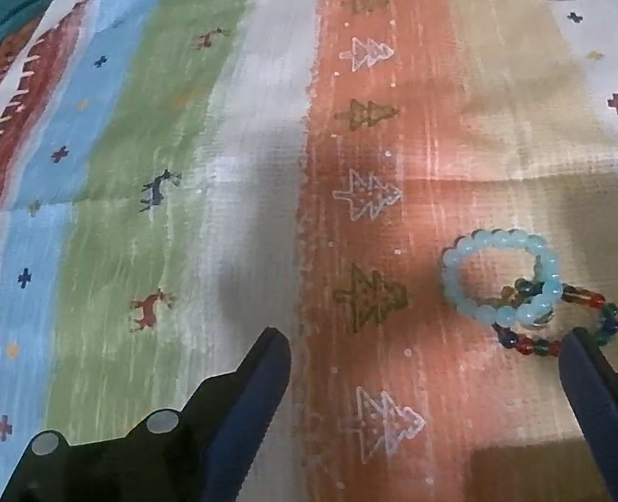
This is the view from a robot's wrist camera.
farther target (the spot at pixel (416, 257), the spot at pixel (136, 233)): the spot at pixel (136, 233)
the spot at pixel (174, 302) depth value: 10.3 in
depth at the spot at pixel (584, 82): 10.6 in
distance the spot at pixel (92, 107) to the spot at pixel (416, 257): 12.4 in
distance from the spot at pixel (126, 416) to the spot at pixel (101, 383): 1.1 in
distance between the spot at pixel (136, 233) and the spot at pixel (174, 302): 2.4 in
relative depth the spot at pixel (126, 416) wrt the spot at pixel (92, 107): -4.7 in
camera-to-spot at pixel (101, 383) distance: 9.9 in
